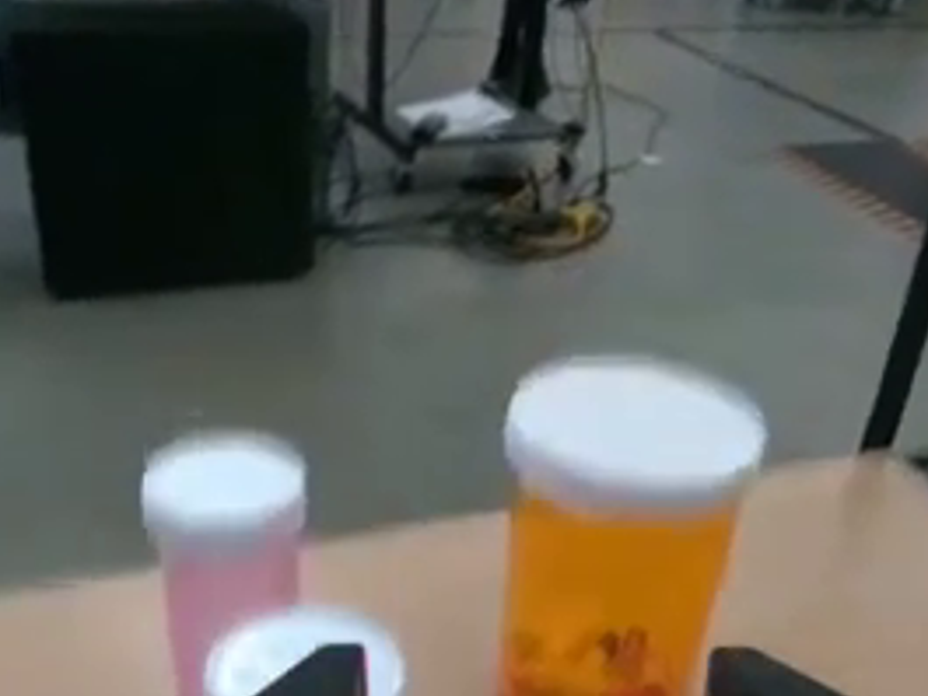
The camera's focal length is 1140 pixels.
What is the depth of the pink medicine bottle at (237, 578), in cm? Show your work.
Physical size ≈ 2.2 cm
Edges: (167, 590), (298, 568)
Size in the image = √((298 - 167)² + (590 - 568)²) = 133 px
Depth = focal length · physical size / size in the image = 1140 · 2.2 / 133 = 18.9 cm
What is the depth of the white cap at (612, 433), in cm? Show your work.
Physical size ≈ 4.6 cm
Edges: (506, 433), (765, 433)
Size in the image = 765 - 506 = 259 px
Depth = focal length · physical size / size in the image = 1140 · 4.6 / 259 = 20.2 cm
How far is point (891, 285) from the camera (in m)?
2.659
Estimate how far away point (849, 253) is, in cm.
280.1
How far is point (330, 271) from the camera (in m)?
2.636
